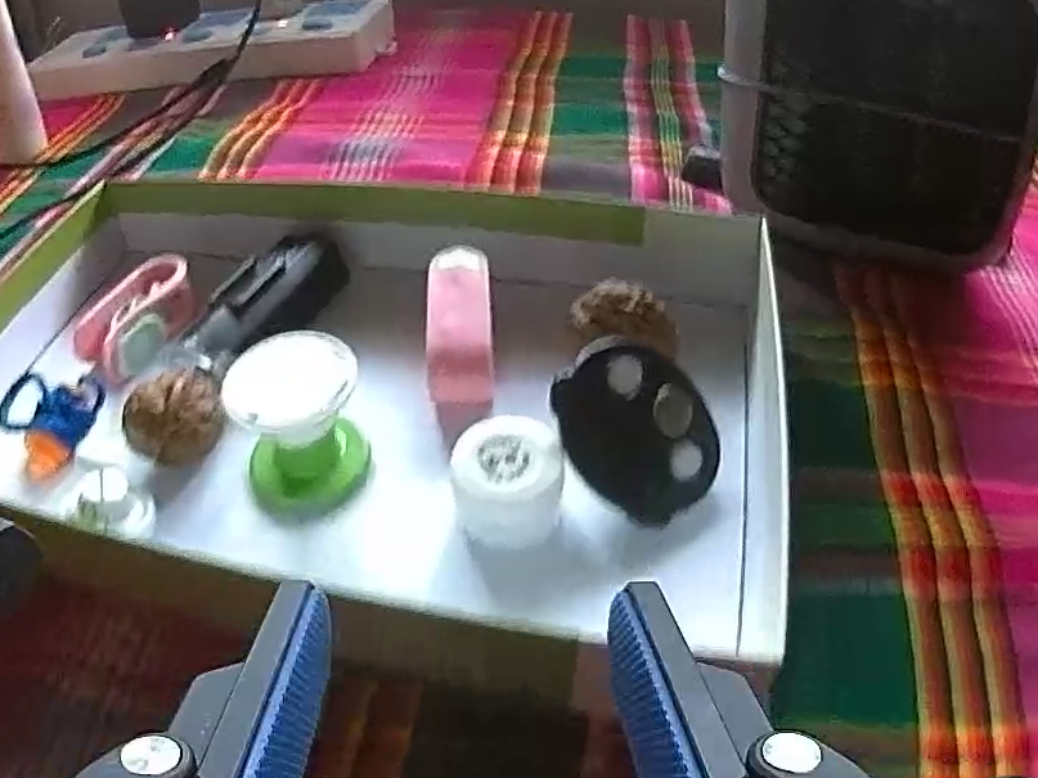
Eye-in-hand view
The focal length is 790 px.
Query: Estimate the real-world distance between the small heater at x=892, y=31 and the small white cap at x=506, y=466. Give it in inches. Answer in JSON.
Result: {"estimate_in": 7.1}
Query: Test: the small white cap at x=506, y=466 width greater than 0.6 inches? Answer in JSON.
Result: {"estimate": true}
Query: How far does the camera sit from the small heater, in inches? Answer in JSON.
Result: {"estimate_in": 7.9}
